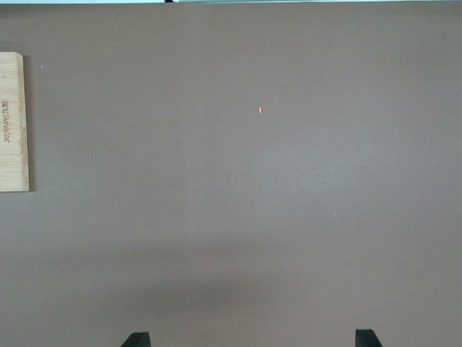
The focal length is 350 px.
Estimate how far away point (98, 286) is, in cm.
62.5
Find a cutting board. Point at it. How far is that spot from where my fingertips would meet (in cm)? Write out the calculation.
Where the fingertips would meet: at (253, 336), depth ≈ 16.4 cm
Cutting board: at (8, 176), depth ≈ 59.3 cm
Forward = object depth − fingertip depth = 59.3 − 16.4 = 42.9 cm
Right of the fingertips ≈ -45.2 cm
Down from the fingertips ≈ -11.7 cm
Straight-line distance = √(forward² + right² + down²) = √(42.9² + (-45.2)² + (-11.7)²) = 63.4 cm
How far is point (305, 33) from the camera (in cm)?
62.3
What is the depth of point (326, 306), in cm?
64.0
